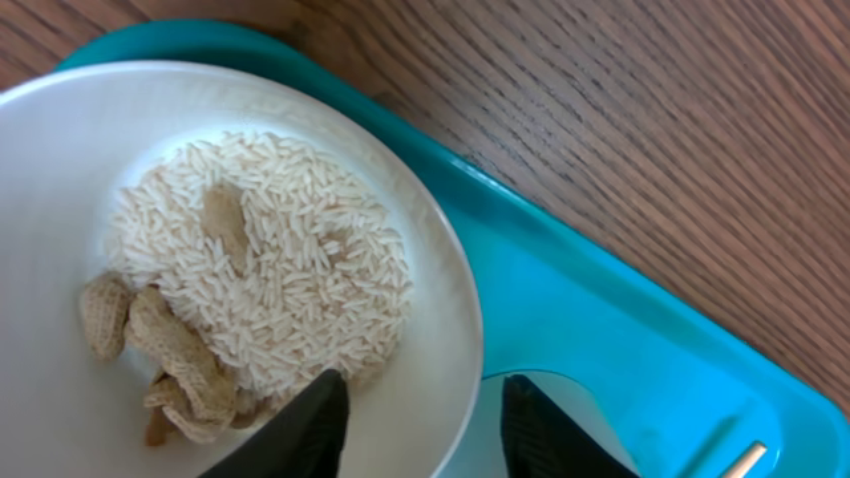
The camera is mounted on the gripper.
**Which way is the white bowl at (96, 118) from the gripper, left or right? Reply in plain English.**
Left, I think.

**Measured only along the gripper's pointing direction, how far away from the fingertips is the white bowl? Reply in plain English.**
Something like 2.7 cm.

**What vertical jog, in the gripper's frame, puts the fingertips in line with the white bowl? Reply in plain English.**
I'd say 5.5 cm up.

